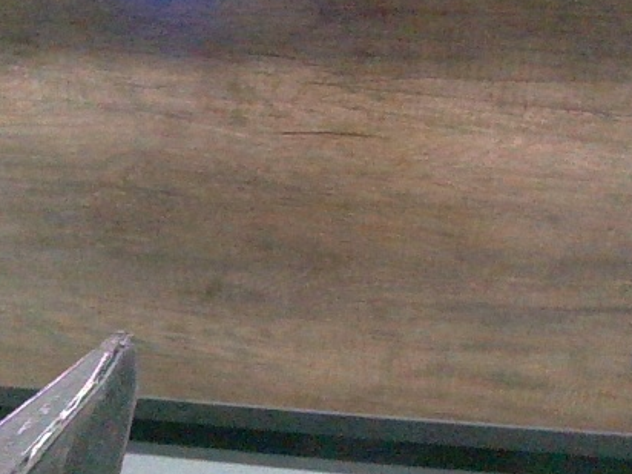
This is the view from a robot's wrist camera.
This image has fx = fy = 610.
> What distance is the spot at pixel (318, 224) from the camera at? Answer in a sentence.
The distance between the lens and the spot at pixel (318, 224) is 50.2 centimetres.
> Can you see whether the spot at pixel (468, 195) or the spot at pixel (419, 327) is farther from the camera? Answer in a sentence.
Of the spot at pixel (468, 195) and the spot at pixel (419, 327), the one sitting further away is the spot at pixel (419, 327).
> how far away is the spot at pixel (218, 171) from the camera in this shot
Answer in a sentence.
Judging by eye, the spot at pixel (218, 171) is 48.8 centimetres from the camera.
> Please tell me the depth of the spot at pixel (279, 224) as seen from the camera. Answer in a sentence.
The camera sees the spot at pixel (279, 224) at a depth of 50.8 centimetres.
